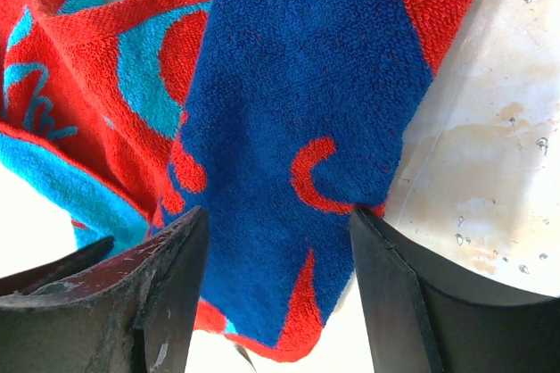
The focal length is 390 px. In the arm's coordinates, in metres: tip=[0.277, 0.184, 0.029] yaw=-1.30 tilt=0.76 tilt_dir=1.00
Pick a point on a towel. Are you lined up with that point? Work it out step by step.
Towel: pixel (218, 94)
Going straight down, the gripper lands at: (289, 210)
Offset right in the picture ≈ -0.025 m
Offset up in the picture ≈ 0.044 m
Picture right, in the arm's axes = (cos(yaw), sin(yaw)) = (cos(-1.30), sin(-1.30)) = (0.267, -0.964)
Picture up, in the arm's axes = (-sin(yaw), cos(yaw)) = (0.964, 0.267)
Move = offset right * picture right + offset up * picture up = -0.025 * (0.267, -0.964) + 0.044 * (0.964, 0.267) = (0.036, 0.036) m
Target = tip + move = (0.277, 0.184) + (0.036, 0.036) = (0.313, 0.220) m
Distance to move = sqrt(0.036^2 + 0.036^2) = 0.051 m
Lined up (within 0.02 m)? 0.051 >= 0.02, so no
